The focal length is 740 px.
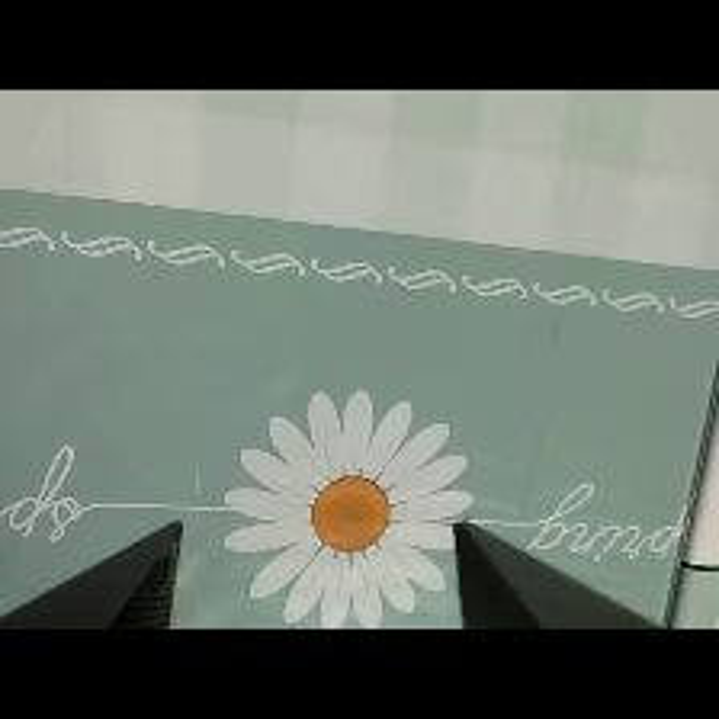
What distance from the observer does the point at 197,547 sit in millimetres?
352

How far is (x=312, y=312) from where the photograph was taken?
1.117 ft

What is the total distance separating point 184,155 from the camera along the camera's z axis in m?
0.316

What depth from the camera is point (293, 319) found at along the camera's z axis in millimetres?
339

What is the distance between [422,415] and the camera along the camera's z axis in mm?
359

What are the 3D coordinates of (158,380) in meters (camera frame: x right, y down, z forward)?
(-0.069, -0.010, 0.334)

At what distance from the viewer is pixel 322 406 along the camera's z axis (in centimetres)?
35.0

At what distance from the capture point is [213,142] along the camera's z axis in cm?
31.7

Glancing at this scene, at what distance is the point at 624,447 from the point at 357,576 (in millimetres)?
154

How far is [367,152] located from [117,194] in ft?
0.366

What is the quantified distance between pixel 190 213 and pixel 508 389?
174mm

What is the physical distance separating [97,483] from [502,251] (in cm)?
21.8

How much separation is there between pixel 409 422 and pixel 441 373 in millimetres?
28

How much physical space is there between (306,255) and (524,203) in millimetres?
107

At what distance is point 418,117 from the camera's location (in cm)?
33.0

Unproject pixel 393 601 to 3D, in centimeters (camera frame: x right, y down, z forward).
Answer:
(4.1, 10.3, 37.6)

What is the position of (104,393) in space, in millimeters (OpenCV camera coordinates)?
(-93, -4, 330)

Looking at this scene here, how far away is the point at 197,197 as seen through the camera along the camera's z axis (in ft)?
1.053
